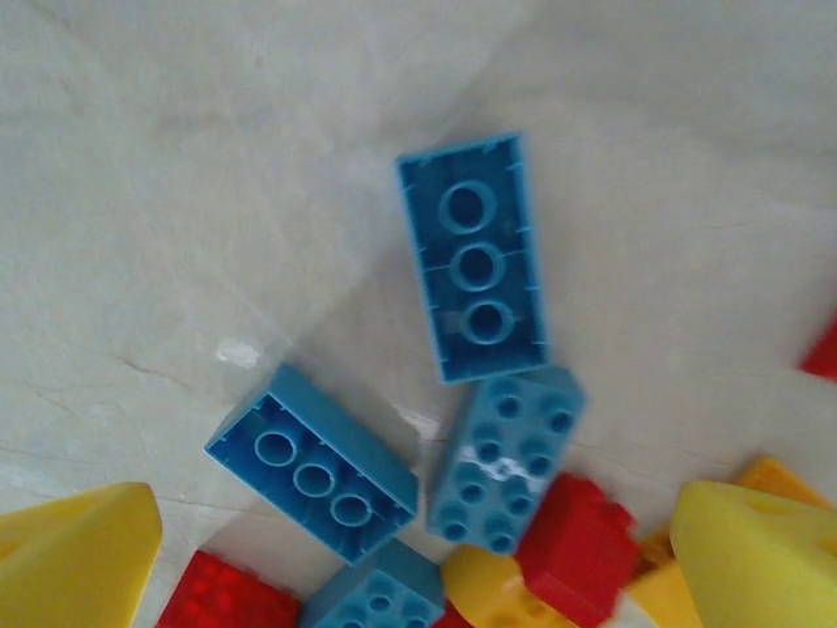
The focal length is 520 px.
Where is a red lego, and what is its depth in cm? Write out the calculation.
Position in the image: (577, 555)
Edge pixels: (531, 525), (629, 577)
Apparent span = sqrt((629 - 531)**2 + (577 - 525)**2) = 111 px
Real span ~ 3.6 cm
Depth = focal length * real span / apparent span = 520 * 3.6 / 111 = 16.9 cm
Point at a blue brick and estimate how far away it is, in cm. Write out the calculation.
Position in the image: (289, 441)
Edge pixels: (242, 403), (394, 533)
Apparent span = sqrt((394 - 242)**2 + (533 - 403)**2) = 200 px
Real span ~ 6.5 cm
Depth = focal length * real span / apparent span = 520 * 6.5 / 200 = 16.9 cm
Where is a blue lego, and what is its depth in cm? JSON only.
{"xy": [498, 467], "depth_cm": 16.0}
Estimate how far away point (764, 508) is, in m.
0.078
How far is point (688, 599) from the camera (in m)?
0.183
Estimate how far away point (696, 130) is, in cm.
14.4
